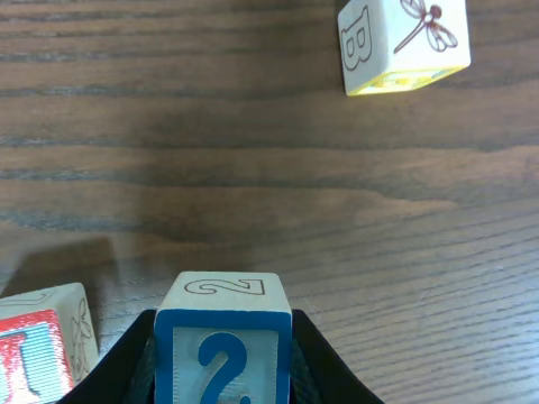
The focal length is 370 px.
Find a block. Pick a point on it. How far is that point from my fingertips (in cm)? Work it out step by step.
Where the fingertips would meet: pixel (214, 331), depth ≈ 9.5 cm
Block: pixel (224, 318), depth ≈ 7.9 cm
Forward = object depth − fingertip depth = 7.9 − 9.5 = -1.6 cm
Right of the fingertips ≈ 0.2 cm
Down from the fingertips ≈ -0.9 cm
Total distance = √(forward² + right² + down²) = √((-1.6)² + 0.2² + (-0.9)²) = 1.8 cm
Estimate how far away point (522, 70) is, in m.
0.15
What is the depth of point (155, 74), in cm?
13.0
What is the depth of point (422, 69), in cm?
11.3
